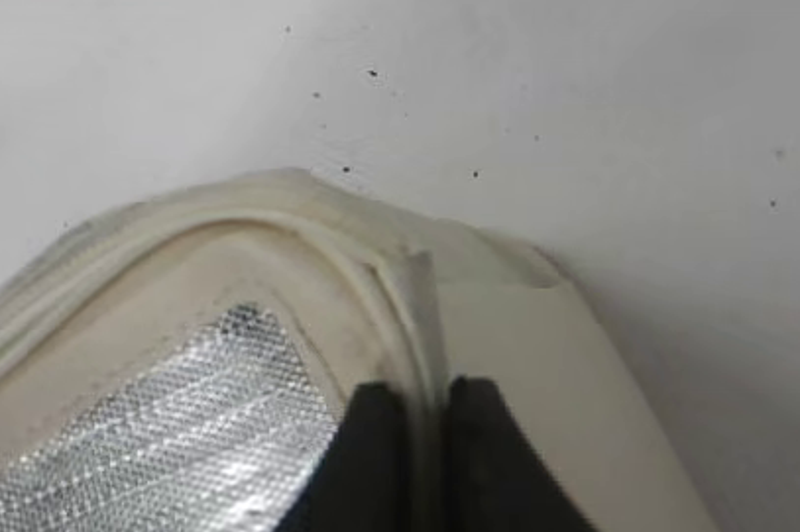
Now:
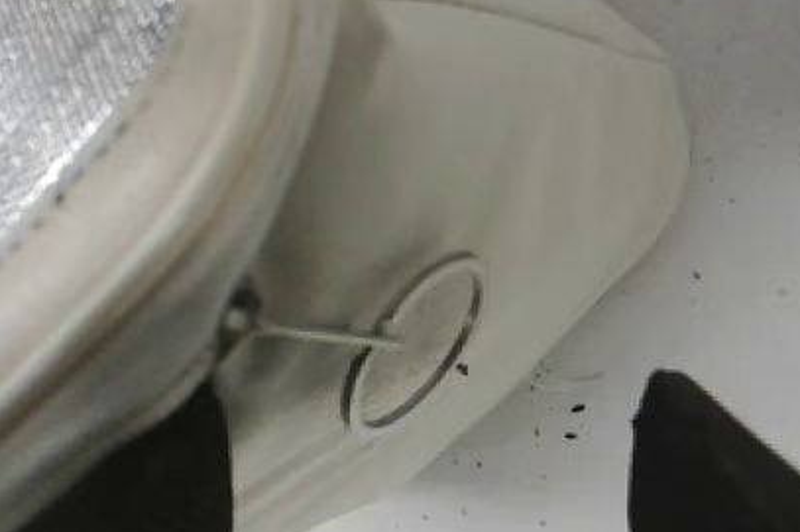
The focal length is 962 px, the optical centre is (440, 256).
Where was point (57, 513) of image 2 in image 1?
on the gripper
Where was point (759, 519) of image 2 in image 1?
on the gripper
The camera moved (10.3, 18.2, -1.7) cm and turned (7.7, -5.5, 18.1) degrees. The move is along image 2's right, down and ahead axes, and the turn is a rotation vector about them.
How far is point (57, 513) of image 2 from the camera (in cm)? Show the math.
Same point in image 1: it moves with the camera, so can't triangulate
Depth by eye ≈ 8.8 cm
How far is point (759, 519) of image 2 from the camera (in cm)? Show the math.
Same point in image 1: it moves with the camera, so can't triangulate
Depth by eye ≈ 8.5 cm
